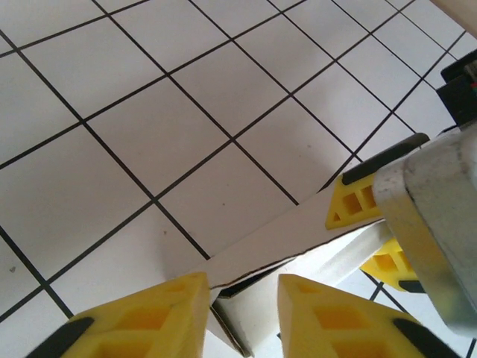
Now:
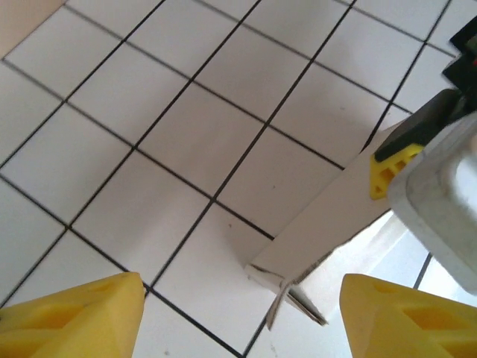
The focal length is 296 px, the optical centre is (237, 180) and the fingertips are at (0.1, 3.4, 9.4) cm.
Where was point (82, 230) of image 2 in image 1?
out of view
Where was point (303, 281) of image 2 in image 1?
[238, 295]
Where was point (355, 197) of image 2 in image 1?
[308, 225]
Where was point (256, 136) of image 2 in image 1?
[218, 148]
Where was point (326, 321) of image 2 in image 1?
[251, 353]
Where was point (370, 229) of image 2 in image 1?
[326, 248]
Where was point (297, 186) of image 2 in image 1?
[247, 210]
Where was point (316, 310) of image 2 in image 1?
[243, 337]
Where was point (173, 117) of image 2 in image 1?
[136, 104]
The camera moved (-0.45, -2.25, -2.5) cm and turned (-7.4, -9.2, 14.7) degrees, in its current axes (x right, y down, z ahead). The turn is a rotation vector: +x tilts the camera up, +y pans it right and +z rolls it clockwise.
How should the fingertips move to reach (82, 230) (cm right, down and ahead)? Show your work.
In image 1: out of view, so can't triangulate
Depth ≈ 28.0 cm
Right of the camera ≈ -14.8 cm
Down from the camera ≈ 4.8 cm
From the fingertips = (right, down, depth) − fingertips = (-14.8, 4.8, 28.0) − (0.1, 3.4, 9.4) = (-14.9, 1.4, 18.6) cm
Would the fingertips close on that exact spot? no
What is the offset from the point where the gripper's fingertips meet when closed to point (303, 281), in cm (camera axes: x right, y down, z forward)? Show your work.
In image 1: (238, 295)
Lens distortion: small
With the camera's turn undone = (238, 295) rotated by (7.4, 9.2, -14.7) degrees = (309, 245)
Shift in y = 245 − 281 = -36 px
Pixels from centre = 245 − 180 = 65 px
Depth = (focal length × move down − pixels from centre × move ahead) / shift = (296 × (-2.25) − 65 × (-2.5)) / (-36) = (-666 − (-162.5)) / (-36) = -503.5 / (-36) = 14.0 cm
Right of the camera = (x − centre x) × depth / focal length = (303 − 237) × 14.0 / 296 = 3.1 cm
Down from the camera = (y − centre y) × depth / focal length = (281 − 180) × 14.0 / 296 = 4.8 cm
From the fingertips = (right, down, depth) − fingertips = (3.1, 4.8, 14.0) − (0.1, 3.4, 9.4) = (3.0, 1.4, 4.6) cm
Would the fingertips close on that exact spot? no
